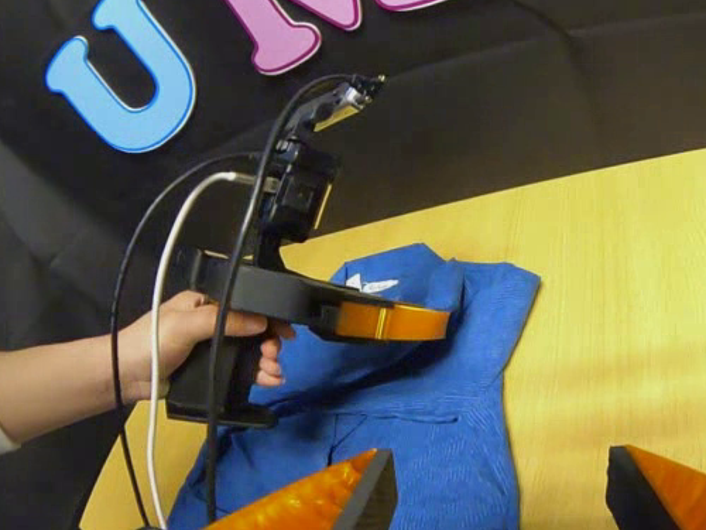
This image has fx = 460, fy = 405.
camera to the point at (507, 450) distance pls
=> It's about 0.304 metres away.
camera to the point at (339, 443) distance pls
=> It's about 0.417 metres away.
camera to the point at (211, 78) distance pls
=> It's about 0.606 metres away.
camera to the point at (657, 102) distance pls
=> It's about 0.424 metres away.
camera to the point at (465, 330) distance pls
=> It's about 0.438 metres away.
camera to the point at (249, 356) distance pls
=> It's about 0.329 metres away.
